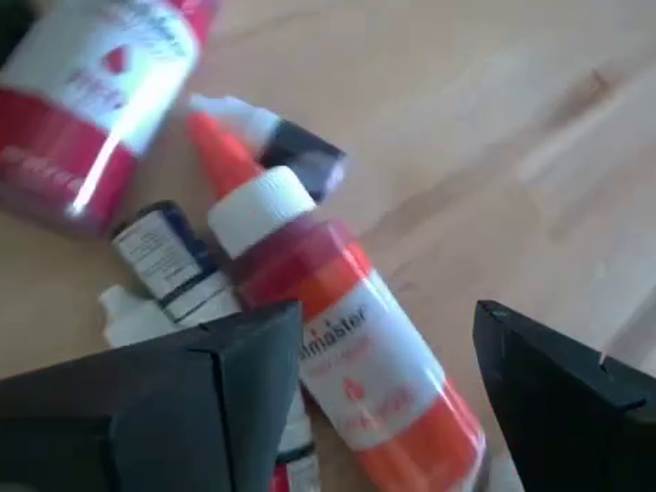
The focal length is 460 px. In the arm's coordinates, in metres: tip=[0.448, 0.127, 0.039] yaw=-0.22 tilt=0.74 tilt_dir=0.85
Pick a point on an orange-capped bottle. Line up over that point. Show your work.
Orange-capped bottle: at (343, 324)
Going straight down, the gripper lands at: (378, 320)
Gap right in the image: about -0.010 m
Gap up in the image: about -0.001 m
Image right, in the arm's axes = (cos(yaw), sin(yaw)) = (cos(-0.22), sin(-0.22)) = (0.976, -0.218)
Image up, in the arm's axes = (-sin(yaw), cos(yaw)) = (0.218, 0.976)
Move = gap right * image right + gap up * image up = -0.010 * (0.976, -0.218) + (-0.001) * (0.218, 0.976) = (-0.010, 0.001) m
Goal = tip + move = (0.448, 0.127) + (-0.010, 0.001) = (0.438, 0.128) m
Distance to move = sqrt((-0.010)^2 + 0.001^2) = 0.010 m
Lined up before the move (within 0.02 m)? 0.010 < 0.02, so yes
